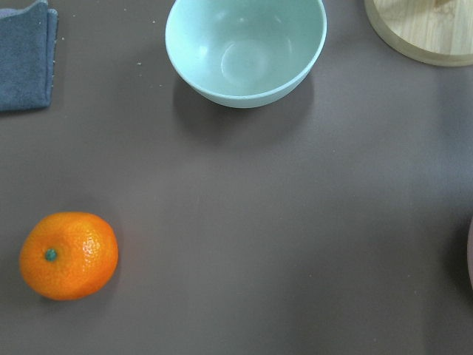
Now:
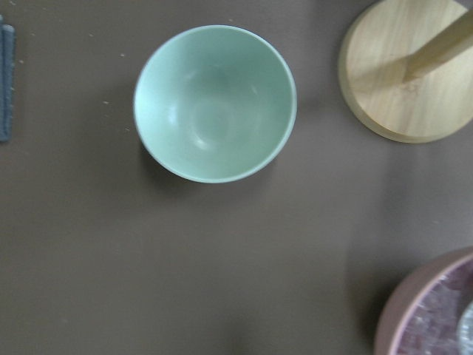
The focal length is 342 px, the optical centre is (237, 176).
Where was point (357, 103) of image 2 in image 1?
[391, 31]
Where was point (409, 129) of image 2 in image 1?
[453, 48]
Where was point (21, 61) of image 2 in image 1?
[63, 38]
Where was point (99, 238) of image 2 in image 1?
[133, 191]
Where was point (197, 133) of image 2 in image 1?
[229, 77]
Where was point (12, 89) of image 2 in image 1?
[53, 62]
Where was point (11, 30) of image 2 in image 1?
[55, 13]
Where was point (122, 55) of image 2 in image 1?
[154, 22]
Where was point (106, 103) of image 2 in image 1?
[139, 64]
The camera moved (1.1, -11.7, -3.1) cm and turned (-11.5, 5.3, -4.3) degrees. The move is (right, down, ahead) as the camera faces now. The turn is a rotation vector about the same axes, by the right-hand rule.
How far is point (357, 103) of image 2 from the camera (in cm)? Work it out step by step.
Same point in image 1: (391, 31)
Lens distortion: small
Corrected for the turn = (391, 31) rotated by (11.5, -5.3, 4.3) degrees = (382, -38)
Shift in y = -38 − 103 = -141 px
Pixels from centre = -38 − 176 = -214 px
Depth = (focal length × move down − pixels from centre × move ahead) / shift = (342 × (-11.7) − (-214) × (-3.1)) / (-141) = (-4001.4 − 663.4) / (-141) = -4664.8 / (-141) = 33.1 cm
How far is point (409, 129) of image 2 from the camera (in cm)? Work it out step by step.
Same point in image 1: (453, 48)
Lens distortion: small
Corrected for the turn = (453, 48) rotated by (11.5, -5.3, 4.3) degrees = (440, -11)
Shift in y = -11 − 129 = -140 px
Pixels from centre = -11 − 176 = -187 px
Depth = (focal length × move down − pixels from centre × move ahead) / shift = (342 × (-11.7) − (-187) × (-3.1)) / (-140) = (-4001.4 − 579.7) / (-140) = -4581.1 / (-140) = 32.7 cm
